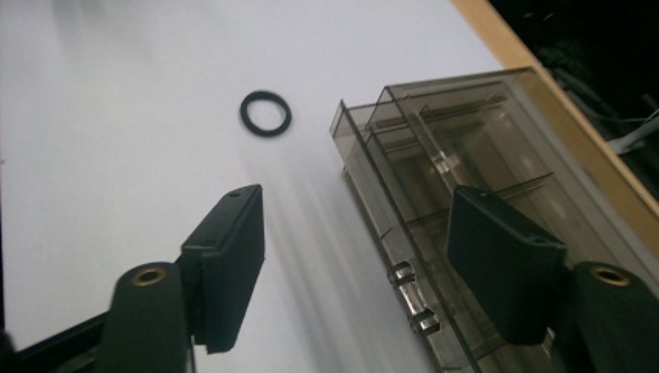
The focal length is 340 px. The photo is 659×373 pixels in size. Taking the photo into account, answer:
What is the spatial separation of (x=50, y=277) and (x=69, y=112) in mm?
131

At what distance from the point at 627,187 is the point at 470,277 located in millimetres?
208

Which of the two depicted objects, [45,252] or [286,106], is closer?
[45,252]

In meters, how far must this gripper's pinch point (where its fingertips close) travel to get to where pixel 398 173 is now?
0.107

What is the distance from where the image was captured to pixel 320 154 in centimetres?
29.8

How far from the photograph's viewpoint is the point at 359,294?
246mm

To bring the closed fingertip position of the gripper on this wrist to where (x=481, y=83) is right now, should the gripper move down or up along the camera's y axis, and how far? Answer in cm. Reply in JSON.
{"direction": "up", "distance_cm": 7.8}

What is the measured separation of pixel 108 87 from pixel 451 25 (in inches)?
15.93

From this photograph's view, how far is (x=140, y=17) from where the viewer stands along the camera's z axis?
329mm

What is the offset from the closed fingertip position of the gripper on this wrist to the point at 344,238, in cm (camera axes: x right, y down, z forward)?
(0.3, 3.4, 15.2)

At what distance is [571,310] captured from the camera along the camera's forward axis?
0.204 ft

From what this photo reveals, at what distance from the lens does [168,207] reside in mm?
246

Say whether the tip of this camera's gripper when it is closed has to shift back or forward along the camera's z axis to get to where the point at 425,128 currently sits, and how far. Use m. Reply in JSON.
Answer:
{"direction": "forward", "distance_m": 0.085}

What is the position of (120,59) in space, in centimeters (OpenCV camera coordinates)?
(-18.6, -11.3, 29.9)

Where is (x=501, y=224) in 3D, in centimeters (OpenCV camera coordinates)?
(3.9, 0.9, 7.7)

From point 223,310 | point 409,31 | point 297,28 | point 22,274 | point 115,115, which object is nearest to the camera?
point 223,310

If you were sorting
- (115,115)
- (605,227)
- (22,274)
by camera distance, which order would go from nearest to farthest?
(22,274) < (605,227) < (115,115)

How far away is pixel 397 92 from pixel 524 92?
0.120m

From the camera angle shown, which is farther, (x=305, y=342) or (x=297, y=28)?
(x=297, y=28)

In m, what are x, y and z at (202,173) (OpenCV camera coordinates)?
(-0.099, -0.010, 0.265)

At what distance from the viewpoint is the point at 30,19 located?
0.978 ft

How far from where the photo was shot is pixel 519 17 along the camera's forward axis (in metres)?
1.506

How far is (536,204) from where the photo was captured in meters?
0.255

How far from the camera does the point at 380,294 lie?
24.9 cm

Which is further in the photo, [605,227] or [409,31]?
[409,31]
